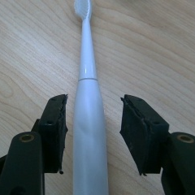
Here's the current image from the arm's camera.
range to the surface at 137,111 ... 0.085 meters.
estimated 3D distance, the surface at 7,31 to the surface at 113,55 ... 0.104 meters.
camera depth of the surface at 7,31 ... 0.163 meters.
depth excess of the surface at 162,88 over the surface at 40,136 ... 0.086 meters.
the surface at 137,111 to the surface at 40,136 dist ... 0.045 meters.
the surface at 13,111 depth from viewpoint ... 0.146 meters.
